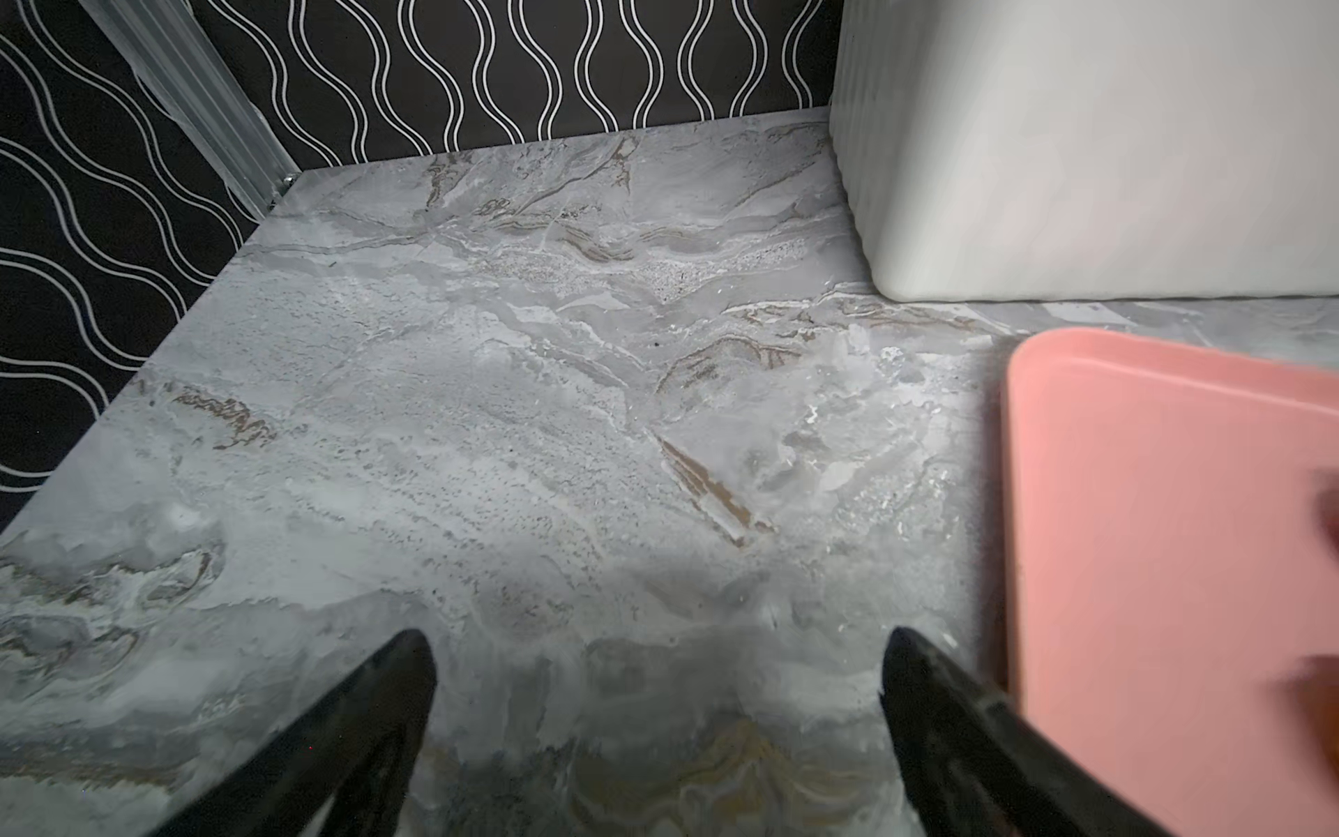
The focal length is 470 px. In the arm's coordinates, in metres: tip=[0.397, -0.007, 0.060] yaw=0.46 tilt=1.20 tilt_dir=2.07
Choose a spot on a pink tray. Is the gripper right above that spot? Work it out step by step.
Pink tray: pixel (1174, 448)
Going straight down, the gripper lands at: (674, 711)
Error right in the picture ≈ 0.175 m
Error up in the picture ≈ 0.070 m
Picture right, in the arm's axes = (cos(yaw), sin(yaw)) = (cos(0.46), sin(0.46)) = (0.896, 0.444)
Picture up, in the arm's axes = (-sin(yaw), cos(yaw)) = (-0.444, 0.896)
Move = error right × picture right + error up × picture up = 0.175 × (0.896, 0.444) + 0.070 × (-0.444, 0.896) = (0.126, 0.140) m
Target = tip + move = (0.397, -0.007) + (0.126, 0.140) = (0.523, 0.133) m
Length of the move = √(0.126² + 0.140²) = 0.188 m
Lined up (within 0.02 m)? 0.188 ≥ 0.02, so no
